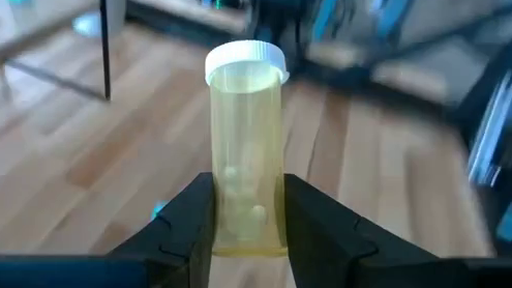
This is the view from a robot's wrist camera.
camera frame: the location of the bottle seen at 246,72 relative to the white cap seen at 242,51, as left/right, up/down, forward/back distances? I need it in m.
0.001 meters right, 0.007 meters down, 0.001 meters back.

is the bottle less than 0.032 meters across
(a) Yes
(b) No
a

